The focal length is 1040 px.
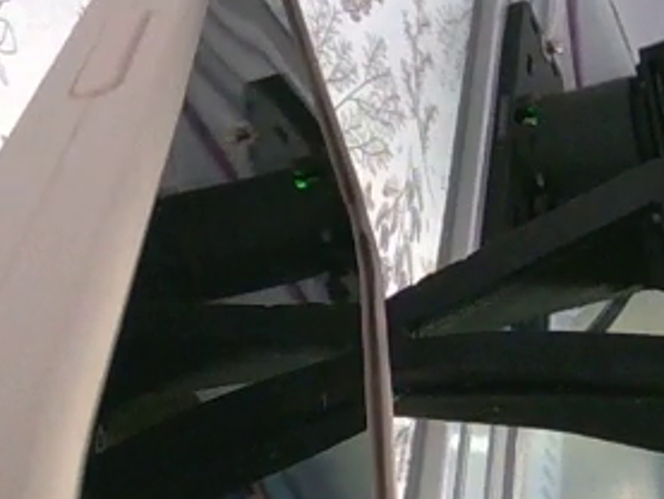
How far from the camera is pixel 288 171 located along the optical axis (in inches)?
5.20

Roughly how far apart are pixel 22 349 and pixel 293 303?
7.0cm

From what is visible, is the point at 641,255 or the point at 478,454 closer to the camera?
the point at 641,255

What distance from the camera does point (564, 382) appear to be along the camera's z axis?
0.497ft

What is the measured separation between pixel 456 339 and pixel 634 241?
41mm

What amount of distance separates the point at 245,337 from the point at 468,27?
0.450 metres

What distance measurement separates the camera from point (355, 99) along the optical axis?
1.358 ft

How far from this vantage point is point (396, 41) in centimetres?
46.2

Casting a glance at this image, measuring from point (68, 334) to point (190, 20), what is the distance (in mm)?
43

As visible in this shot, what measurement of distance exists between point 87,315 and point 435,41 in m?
0.453

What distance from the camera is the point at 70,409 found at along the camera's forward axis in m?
0.060

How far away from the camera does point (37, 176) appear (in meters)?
0.077

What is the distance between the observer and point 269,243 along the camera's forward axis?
12.9 centimetres

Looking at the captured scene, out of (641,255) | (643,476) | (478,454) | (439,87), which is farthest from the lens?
(643,476)

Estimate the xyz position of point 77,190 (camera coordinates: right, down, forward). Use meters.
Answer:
(-0.019, -0.004, 0.075)

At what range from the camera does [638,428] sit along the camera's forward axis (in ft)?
0.493

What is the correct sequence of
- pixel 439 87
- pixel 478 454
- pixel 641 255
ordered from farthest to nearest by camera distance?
pixel 439 87 → pixel 478 454 → pixel 641 255

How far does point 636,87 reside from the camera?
1.728 ft

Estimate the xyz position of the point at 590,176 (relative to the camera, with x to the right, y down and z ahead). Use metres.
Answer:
(0.127, -0.036, 0.531)

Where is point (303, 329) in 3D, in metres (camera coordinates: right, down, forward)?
(-0.004, 0.010, 0.132)
